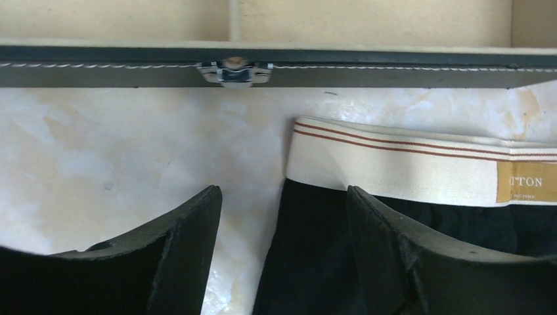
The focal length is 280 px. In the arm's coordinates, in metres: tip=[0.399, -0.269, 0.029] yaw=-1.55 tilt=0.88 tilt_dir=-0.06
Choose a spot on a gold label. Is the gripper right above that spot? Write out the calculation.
Gold label: at (527, 178)
Where the gripper would land: (281, 192)
Error right in the picture ≈ 0.147 m
Error up in the picture ≈ 0.008 m
Picture right, in the arm's axes = (cos(yaw), sin(yaw)) = (cos(-1.55), sin(-1.55)) = (0.021, -1.000)
Picture up, in the arm's axes = (-sin(yaw), cos(yaw)) = (1.000, 0.021)
Move = error right × picture right + error up × picture up = 0.147 × (0.021, -1.000) + 0.008 × (1.000, 0.021) = (0.011, -0.147) m
Target = tip + move = (0.399, -0.269) + (0.011, -0.147) = (0.410, -0.416) m
Length of the move = √(0.011² + (-0.147)²) = 0.147 m
Lined up (within 0.02 m)? 0.147 ≥ 0.02, so no
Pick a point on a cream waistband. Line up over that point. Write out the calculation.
Cream waistband: at (420, 167)
Where the gripper would land: (281, 192)
Error right in the picture ≈ 0.076 m
Error up in the picture ≈ 0.014 m
Picture right, in the arm's axes = (cos(yaw), sin(yaw)) = (cos(-1.55), sin(-1.55)) = (0.021, -1.000)
Picture up, in the arm's axes = (-sin(yaw), cos(yaw)) = (1.000, 0.021)
Move = error right × picture right + error up × picture up = 0.076 × (0.021, -1.000) + 0.014 × (1.000, 0.021) = (0.016, -0.076) m
Target = tip + move = (0.399, -0.269) + (0.016, -0.076) = (0.415, -0.345) m
Length of the move = √(0.016² + (-0.076)²) = 0.078 m
Lined up already (within 0.02 m)? 0.078 ≥ 0.02, so no
